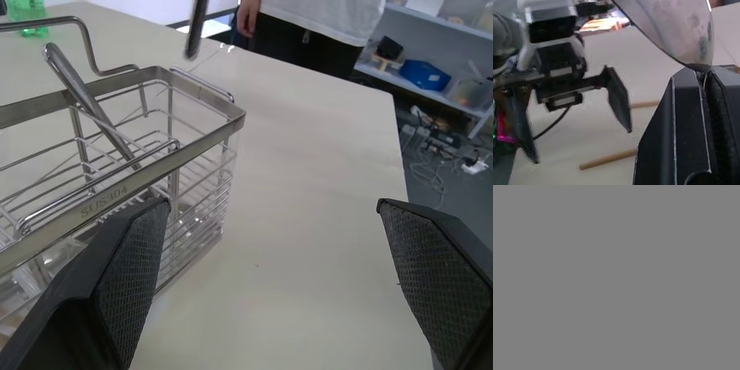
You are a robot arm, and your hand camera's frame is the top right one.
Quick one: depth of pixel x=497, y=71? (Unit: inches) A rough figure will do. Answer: 16 in
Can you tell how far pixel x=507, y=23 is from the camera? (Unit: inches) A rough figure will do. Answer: 14 in
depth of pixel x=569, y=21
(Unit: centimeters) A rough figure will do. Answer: 27 cm
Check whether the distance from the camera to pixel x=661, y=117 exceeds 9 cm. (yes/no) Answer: no
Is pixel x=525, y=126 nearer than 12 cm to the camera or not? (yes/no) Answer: no
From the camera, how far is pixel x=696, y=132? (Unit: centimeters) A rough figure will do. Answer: 6 cm
